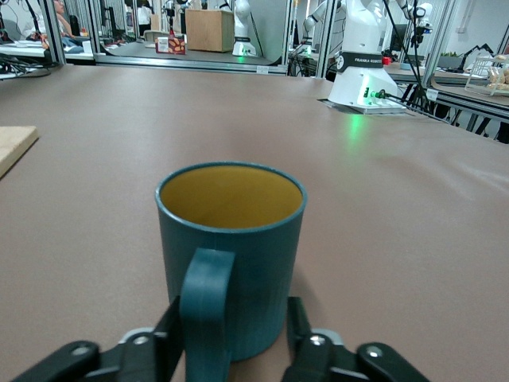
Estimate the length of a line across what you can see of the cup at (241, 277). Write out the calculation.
Physical span ≈ 11.4 cm
Edge pixels: (226, 163), (252, 356)
Span in the image = √((252 − 226)² + (356 − 163)²) = 195 px
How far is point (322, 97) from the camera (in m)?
1.031
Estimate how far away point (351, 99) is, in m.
0.836
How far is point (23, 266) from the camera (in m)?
0.231
